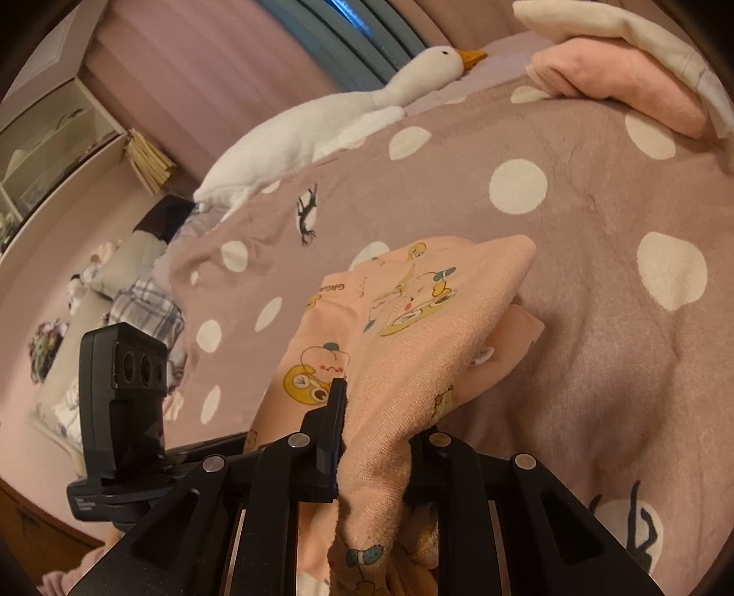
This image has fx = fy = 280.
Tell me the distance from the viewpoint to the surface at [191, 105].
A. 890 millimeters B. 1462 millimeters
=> A
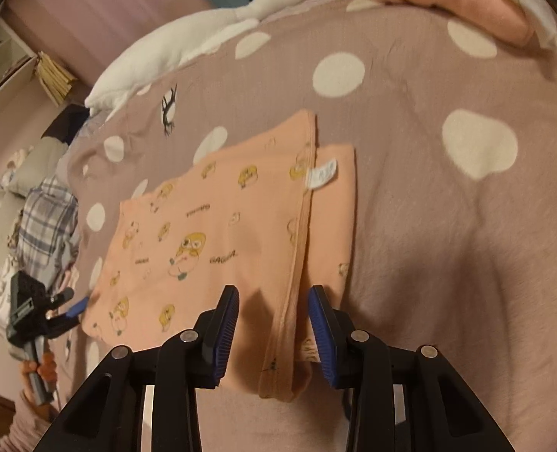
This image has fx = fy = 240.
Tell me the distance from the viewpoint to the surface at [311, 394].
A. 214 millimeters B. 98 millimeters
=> B
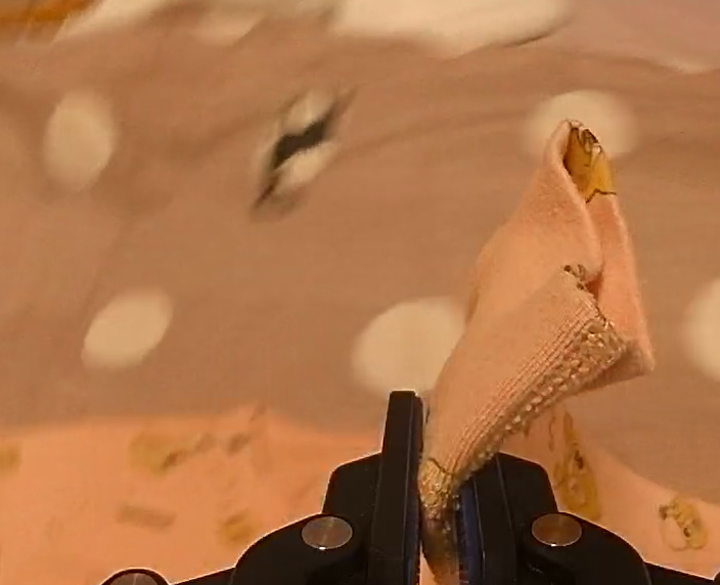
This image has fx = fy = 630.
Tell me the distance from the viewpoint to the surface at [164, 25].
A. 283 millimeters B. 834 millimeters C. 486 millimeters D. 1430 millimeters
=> C
